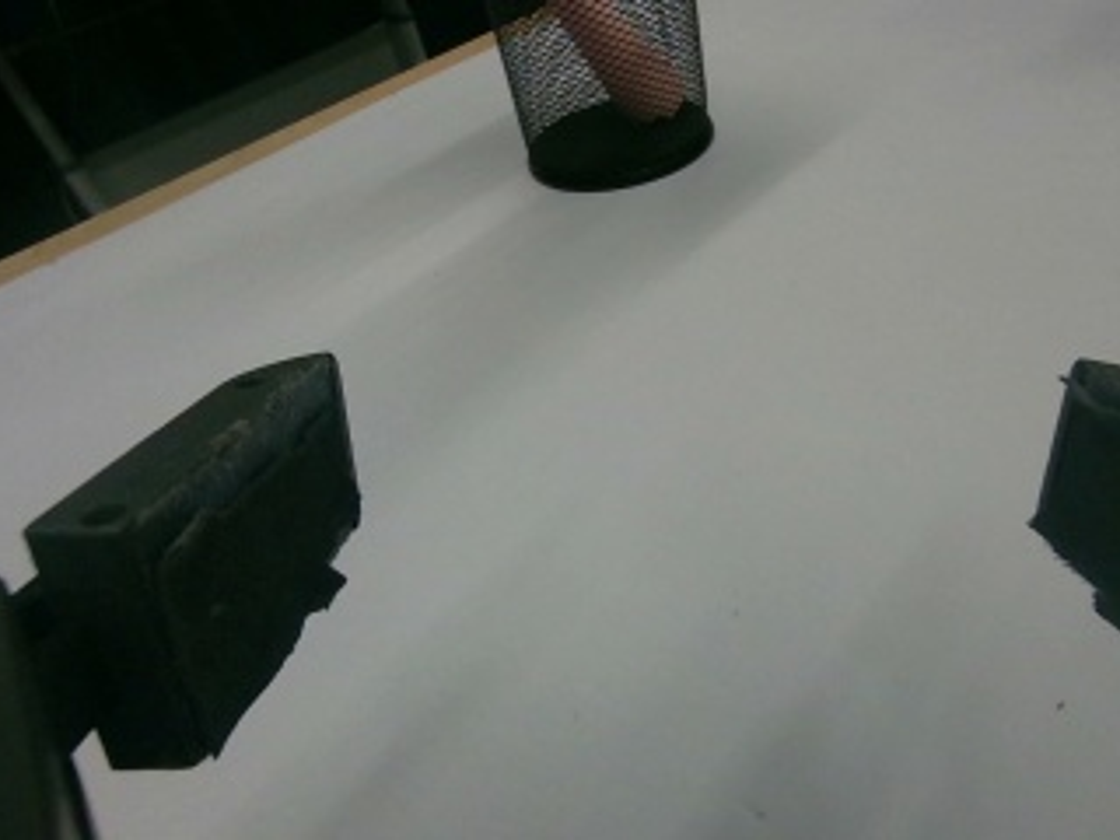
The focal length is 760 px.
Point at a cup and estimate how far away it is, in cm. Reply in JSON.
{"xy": [603, 92], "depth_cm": 29.0}
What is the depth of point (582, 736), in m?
0.144
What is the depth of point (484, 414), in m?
0.220
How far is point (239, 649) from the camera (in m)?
0.072
